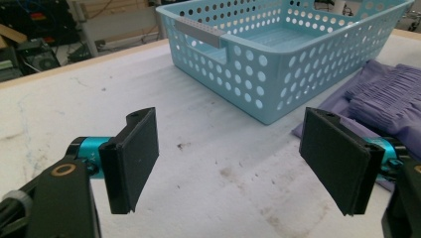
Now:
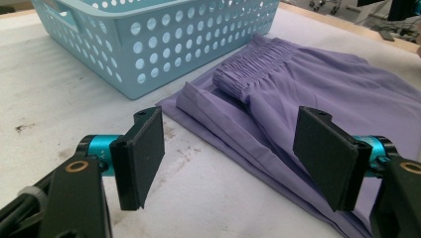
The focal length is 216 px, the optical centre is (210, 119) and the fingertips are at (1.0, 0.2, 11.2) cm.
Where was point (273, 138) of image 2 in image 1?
out of view
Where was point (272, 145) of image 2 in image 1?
out of view
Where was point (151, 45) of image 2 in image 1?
[296, 75]
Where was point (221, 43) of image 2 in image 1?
[340, 70]
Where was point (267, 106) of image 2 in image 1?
out of view
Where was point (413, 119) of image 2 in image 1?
out of view
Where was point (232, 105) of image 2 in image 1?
[377, 134]
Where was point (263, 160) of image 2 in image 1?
out of view
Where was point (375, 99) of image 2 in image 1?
out of view
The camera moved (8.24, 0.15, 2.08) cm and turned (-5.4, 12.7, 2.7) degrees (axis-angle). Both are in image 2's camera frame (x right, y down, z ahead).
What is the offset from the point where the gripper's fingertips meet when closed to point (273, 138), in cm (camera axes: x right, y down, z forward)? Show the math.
Same point in image 1: out of view, so can't triangulate
Depth by eye ≈ 16.8 cm
Right of the camera = (x - centre x) × depth / focal length = (273 - 210) × 16.8 / 216 = 4.9 cm
Down from the camera = (y - centre y) × depth / focal length = (138 - 119) × 16.8 / 216 = 1.5 cm
Offset = (right, down, depth) - fingertips = (4.9, 1.5, 16.8) - (1.0, 0.2, 11.2) = (3.9, 1.3, 5.6) cm
Between the fingers? no
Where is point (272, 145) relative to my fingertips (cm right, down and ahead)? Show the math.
Same point in image 1: out of view, so can't triangulate
Depth by eye ≈ 17.6 cm
Right of the camera = (x - centre x) × depth / focal length = (272 - 210) × 17.6 / 216 = 5.1 cm
Down from the camera = (y - centre y) × depth / focal length = (145 - 119) × 17.6 / 216 = 2.1 cm
Offset = (right, down, depth) - fingertips = (5.1, 2.1, 17.6) - (1.0, 0.2, 11.2) = (4.1, 1.9, 6.4) cm
Between the fingers? no
